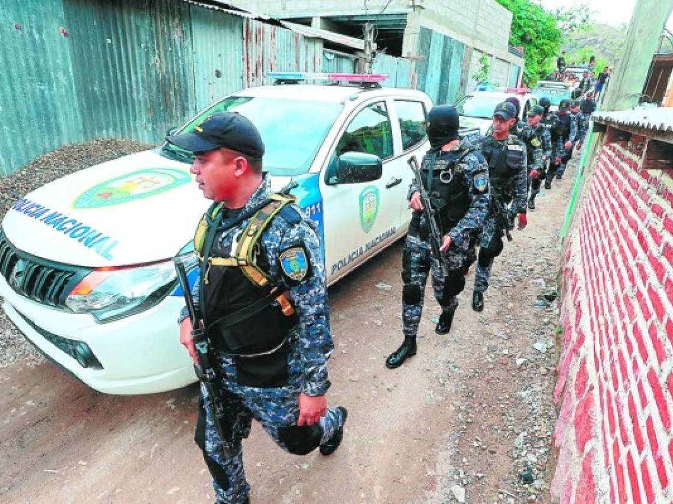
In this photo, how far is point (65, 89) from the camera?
18.1ft

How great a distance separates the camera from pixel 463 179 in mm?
2883

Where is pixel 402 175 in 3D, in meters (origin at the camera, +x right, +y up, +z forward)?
(0.64, 0.74, 4.05)

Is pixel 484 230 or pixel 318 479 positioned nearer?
pixel 318 479

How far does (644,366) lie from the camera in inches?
53.2

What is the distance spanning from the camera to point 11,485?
81.7 inches

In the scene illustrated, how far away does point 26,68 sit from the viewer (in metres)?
5.06

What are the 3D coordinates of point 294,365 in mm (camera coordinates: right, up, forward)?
(-160, -436, 1629)

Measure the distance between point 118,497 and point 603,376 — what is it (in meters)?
2.30

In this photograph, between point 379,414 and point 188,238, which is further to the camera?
point 379,414

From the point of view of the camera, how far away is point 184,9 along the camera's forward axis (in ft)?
21.9

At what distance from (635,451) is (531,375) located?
6.03 feet

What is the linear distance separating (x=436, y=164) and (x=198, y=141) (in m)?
1.94

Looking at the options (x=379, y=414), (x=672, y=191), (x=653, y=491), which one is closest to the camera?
(x=653, y=491)

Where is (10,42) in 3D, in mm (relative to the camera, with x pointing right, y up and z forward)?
(-3733, 2408, 4878)

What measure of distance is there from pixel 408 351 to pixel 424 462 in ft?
3.08

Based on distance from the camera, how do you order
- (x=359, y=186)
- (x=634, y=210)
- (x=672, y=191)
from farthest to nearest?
(x=359, y=186) > (x=634, y=210) > (x=672, y=191)

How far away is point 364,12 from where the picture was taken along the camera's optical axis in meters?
12.4

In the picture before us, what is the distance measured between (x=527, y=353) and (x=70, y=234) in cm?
317

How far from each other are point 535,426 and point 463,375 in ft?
1.93

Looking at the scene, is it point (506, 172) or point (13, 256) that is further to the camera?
point (506, 172)

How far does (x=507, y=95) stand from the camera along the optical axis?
28.7ft

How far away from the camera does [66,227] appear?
2.24 meters
